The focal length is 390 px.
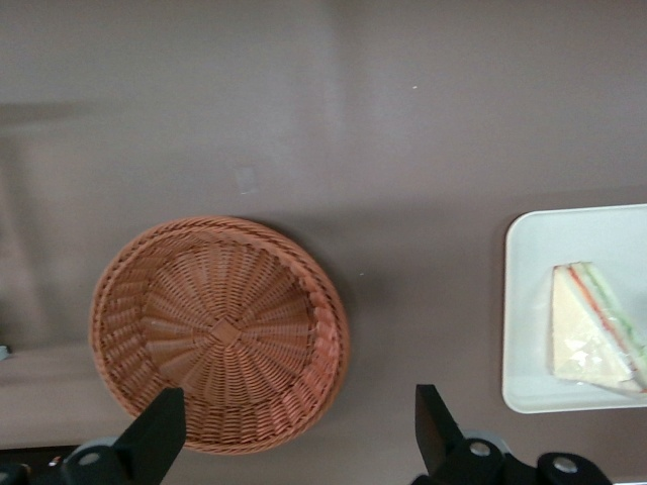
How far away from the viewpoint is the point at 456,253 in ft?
1.56

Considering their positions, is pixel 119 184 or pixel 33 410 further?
pixel 33 410

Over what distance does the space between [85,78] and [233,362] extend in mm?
374

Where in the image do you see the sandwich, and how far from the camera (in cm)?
(596, 328), 47.7 cm

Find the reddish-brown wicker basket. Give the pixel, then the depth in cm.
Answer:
[217,332], 48.6 cm

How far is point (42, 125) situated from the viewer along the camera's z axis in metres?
0.45

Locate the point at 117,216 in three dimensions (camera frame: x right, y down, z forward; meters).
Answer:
(-0.253, -0.038, 0.473)

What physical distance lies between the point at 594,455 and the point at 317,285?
45.8 cm

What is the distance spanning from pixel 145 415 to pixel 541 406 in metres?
0.54

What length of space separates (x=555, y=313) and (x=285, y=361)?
34.2 cm

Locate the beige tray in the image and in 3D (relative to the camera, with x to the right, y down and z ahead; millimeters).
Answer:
(525, 302), at (245, 67, 482)

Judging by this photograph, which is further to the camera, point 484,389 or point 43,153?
point 484,389

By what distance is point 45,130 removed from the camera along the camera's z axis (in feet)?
1.49

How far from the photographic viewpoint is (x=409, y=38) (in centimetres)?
42.5

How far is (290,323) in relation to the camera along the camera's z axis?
1.585ft

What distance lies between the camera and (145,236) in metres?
0.42

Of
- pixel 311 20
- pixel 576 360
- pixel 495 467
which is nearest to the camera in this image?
pixel 495 467

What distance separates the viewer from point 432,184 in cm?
45.8

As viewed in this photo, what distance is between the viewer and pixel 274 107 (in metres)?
0.44

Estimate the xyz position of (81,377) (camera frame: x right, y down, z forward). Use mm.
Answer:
(-329, 173, 523)
